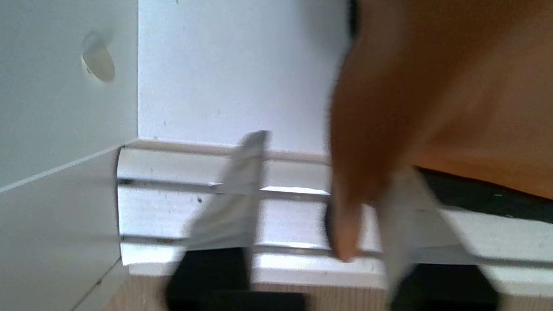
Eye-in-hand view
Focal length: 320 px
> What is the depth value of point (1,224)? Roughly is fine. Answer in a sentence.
Point (1,224) has a depth from the camera of 111 millimeters.
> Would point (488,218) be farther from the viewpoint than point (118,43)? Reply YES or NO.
YES
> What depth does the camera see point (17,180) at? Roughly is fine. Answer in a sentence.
Point (17,180) sits 113 millimeters from the camera.
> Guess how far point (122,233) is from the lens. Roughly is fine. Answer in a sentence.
The z-distance from the camera to point (122,233) is 204 millimeters.
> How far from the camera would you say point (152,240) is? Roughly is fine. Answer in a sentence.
Along the camera's viewing axis, point (152,240) is 210 millimeters out.
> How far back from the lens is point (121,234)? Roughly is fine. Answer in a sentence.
The distance from the camera to point (121,234) comes out to 205 millimeters.
